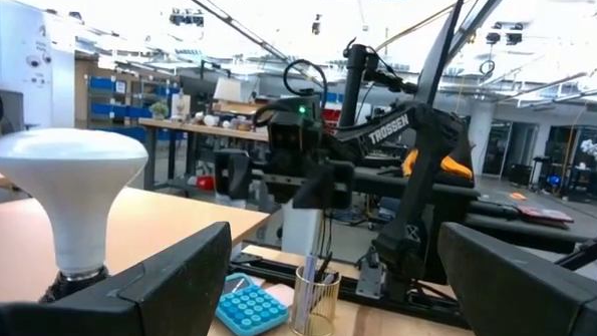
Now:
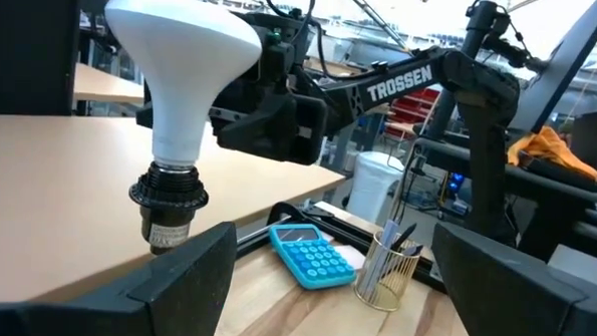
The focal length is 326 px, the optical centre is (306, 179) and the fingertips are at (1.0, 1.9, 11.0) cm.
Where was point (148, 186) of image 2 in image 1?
[58, 295]
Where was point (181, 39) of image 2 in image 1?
[70, 172]
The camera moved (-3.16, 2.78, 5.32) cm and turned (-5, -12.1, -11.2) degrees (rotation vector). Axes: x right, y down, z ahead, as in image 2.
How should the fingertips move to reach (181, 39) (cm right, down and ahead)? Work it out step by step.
In image 1: (70, 172)
Lens distortion: small
Corrected for the turn = (70, 172) rotated by (5, 12.1, 11.2) degrees = (168, 111)
Parallax in y = 111 - 39 = 72 px
Pixels from centre = 111 - 179 = -68 px
Depth = (focal length * move down - pixels from centre * move ahead) / parallax = (326 * 2.78 - (-68) * 5.32) / 72 = (906.28 - (-361.76)) / 72 = 1268.04 / 72 = 17.6 cm
Right of the camera ≈ -6.9 cm
Down from the camera ≈ -7.6 cm
From the fingertips = (right, down, depth) - fingertips = (-6.9, -7.6, 17.6) - (1.0, 1.9, 11.0) = (-7.9, -9.5, 6.6) cm
If I closed now, would that point be between the fingertips? no
